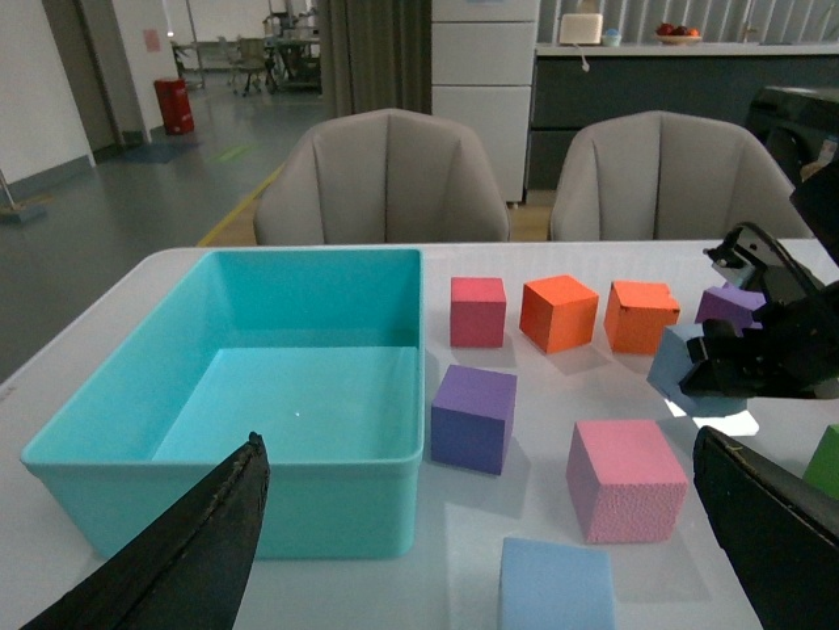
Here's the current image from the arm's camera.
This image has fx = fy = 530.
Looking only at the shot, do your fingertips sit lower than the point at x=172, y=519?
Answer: no
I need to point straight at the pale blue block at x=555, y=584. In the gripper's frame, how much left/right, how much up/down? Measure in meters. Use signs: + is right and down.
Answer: [0.063, 0.187]
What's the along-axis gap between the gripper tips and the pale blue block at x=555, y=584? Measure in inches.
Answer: 3.6
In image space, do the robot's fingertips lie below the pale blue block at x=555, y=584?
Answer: no
